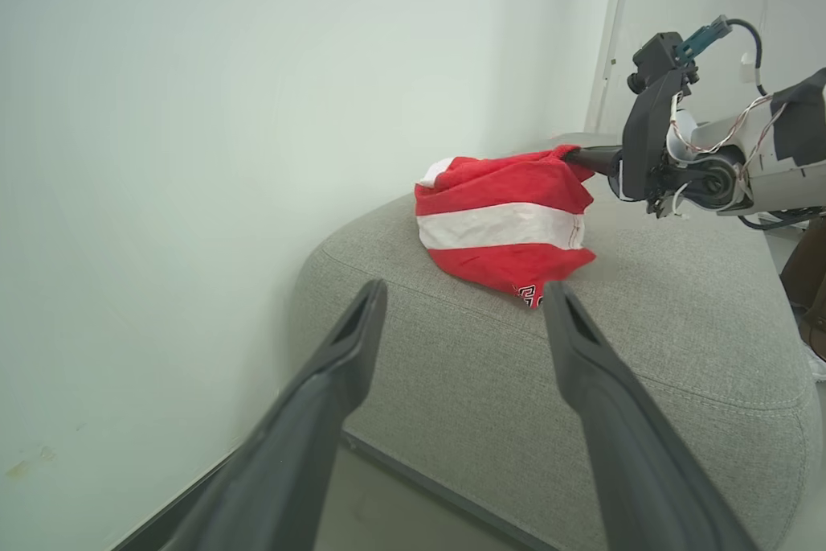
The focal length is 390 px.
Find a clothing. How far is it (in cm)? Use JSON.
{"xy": [503, 213], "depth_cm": 34.7}
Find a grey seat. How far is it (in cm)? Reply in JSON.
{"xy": [671, 333], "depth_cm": 33.1}
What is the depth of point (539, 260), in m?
0.339
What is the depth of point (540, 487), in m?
0.359
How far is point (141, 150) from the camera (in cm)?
31.1
